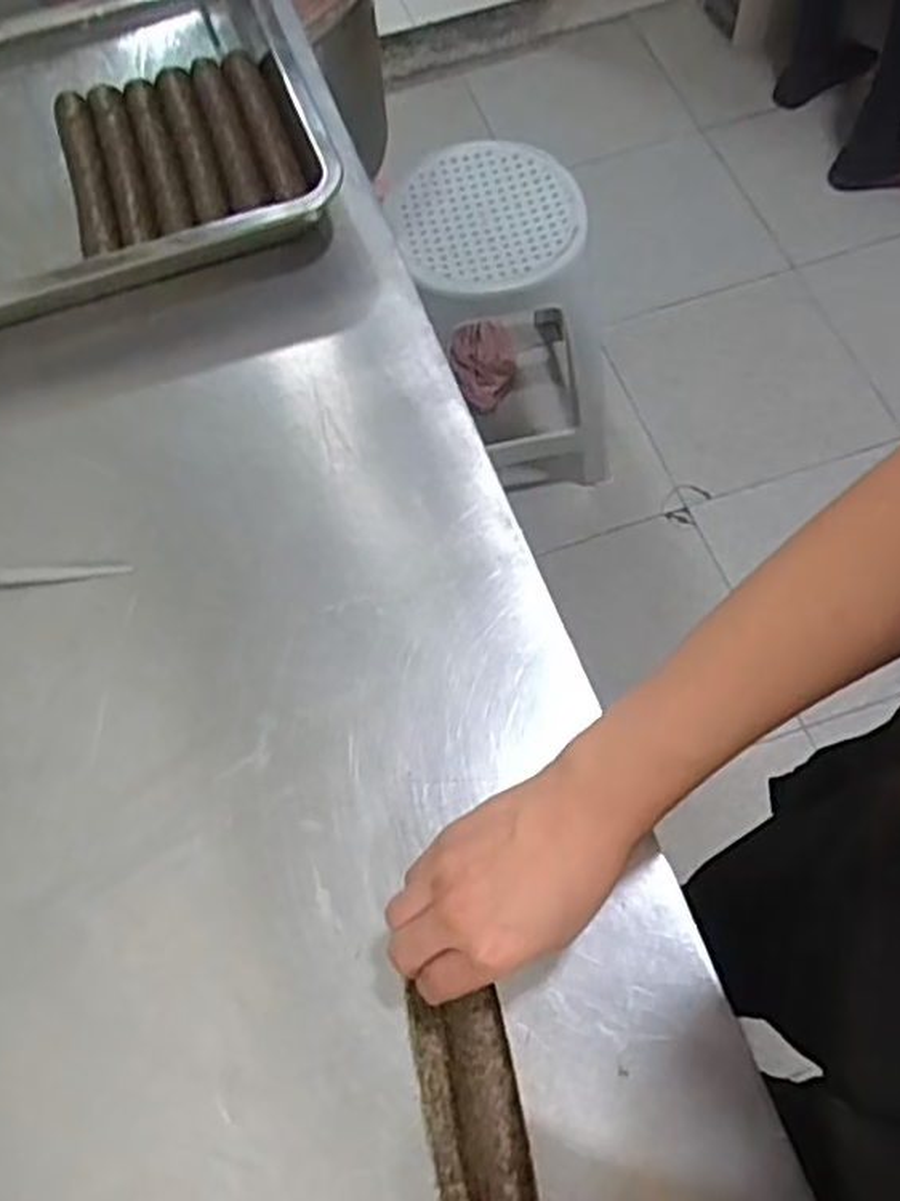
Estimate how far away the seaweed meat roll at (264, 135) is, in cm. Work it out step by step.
Edge pixels: (235, 51), (293, 198)
Real size ~ 12.3 cm
Size in the image = sqrt((293 - 235)**2 + (198 - 51)**2) = 158 px
Focal length ~ 900 px
Distance from the camera = focal length * real size / size in the image = 900 * 12.3 / 158 = 70.1 cm
